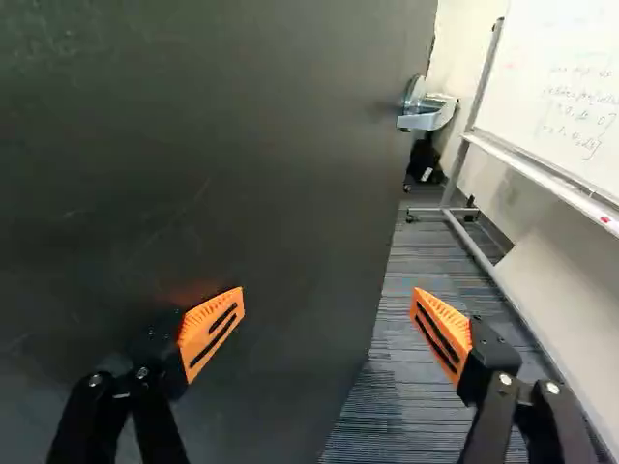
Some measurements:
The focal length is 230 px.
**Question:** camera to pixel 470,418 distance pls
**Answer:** 0.838 m

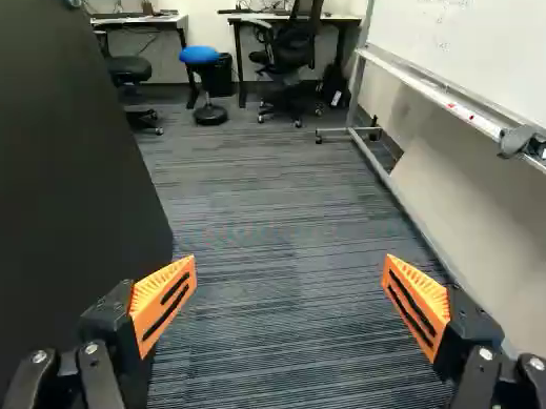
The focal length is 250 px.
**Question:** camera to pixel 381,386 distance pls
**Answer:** 0.811 m

